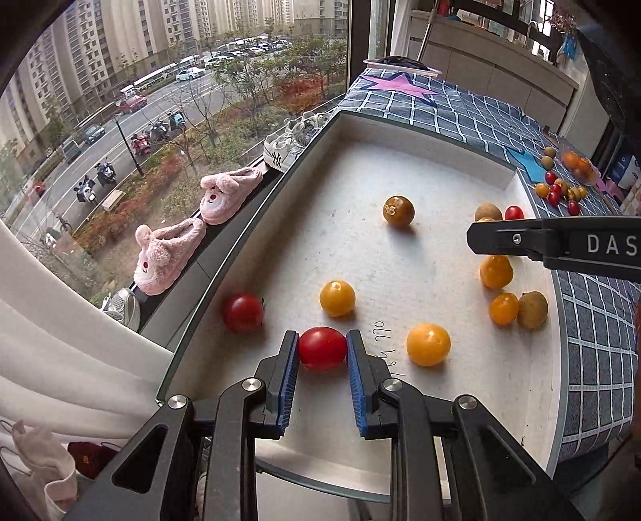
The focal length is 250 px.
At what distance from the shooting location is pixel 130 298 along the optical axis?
48.8 centimetres

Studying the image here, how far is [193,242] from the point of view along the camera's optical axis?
0.606 meters

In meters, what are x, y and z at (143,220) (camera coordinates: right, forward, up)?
(-1.214, 1.319, 0.363)

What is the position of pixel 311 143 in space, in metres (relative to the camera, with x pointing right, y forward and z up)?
(-0.010, 0.178, 0.104)

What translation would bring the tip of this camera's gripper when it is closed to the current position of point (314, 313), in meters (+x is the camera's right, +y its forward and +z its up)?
(-0.004, 0.008, 0.012)

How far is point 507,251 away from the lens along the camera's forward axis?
10.5 cm

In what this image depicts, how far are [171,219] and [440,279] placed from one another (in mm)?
1619

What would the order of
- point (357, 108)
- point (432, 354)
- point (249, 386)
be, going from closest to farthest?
point (249, 386), point (432, 354), point (357, 108)

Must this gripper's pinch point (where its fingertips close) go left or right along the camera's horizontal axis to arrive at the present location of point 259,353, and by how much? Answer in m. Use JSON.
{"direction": "left", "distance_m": 0.034}

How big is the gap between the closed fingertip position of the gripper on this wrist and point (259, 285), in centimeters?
5.1

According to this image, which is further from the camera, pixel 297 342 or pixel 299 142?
pixel 299 142

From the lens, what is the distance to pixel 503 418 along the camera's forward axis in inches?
3.96

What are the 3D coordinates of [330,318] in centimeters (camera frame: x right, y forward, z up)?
(0.4, 13.7, -2.5)

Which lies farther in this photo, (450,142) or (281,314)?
(450,142)

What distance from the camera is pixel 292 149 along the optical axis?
72.4 cm

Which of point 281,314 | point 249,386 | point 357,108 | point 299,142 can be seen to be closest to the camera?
point 249,386

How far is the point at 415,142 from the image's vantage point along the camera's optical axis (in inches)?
8.73

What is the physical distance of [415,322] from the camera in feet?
0.445

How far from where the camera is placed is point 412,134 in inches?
8.53

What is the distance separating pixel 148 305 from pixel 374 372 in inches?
25.95

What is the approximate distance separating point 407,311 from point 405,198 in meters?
0.078

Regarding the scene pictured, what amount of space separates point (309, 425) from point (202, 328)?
0.072m

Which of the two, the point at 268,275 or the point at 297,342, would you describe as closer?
the point at 297,342

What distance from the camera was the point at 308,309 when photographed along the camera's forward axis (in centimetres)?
14.0

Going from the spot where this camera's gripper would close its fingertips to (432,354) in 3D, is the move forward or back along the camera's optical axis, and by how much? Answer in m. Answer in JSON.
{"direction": "back", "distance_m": 0.022}

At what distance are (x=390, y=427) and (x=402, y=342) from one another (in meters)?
0.069

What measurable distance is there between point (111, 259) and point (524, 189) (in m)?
1.819
